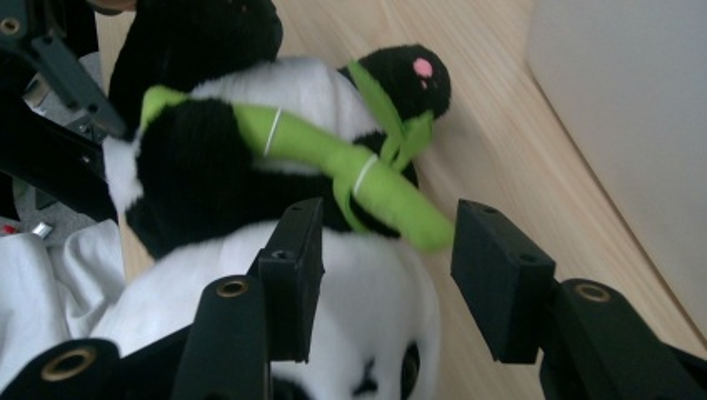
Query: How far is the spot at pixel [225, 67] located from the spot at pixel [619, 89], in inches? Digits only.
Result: 6.8
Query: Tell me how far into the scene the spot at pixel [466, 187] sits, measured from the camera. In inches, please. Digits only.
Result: 8.9
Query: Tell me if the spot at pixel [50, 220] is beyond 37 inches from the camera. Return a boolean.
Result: true
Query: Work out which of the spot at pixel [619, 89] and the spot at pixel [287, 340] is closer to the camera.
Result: spot at pixel [287, 340]
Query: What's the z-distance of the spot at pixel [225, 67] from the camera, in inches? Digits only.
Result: 6.1
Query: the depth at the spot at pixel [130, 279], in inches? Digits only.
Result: 10.1
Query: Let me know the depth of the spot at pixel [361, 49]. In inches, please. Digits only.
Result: 11.3
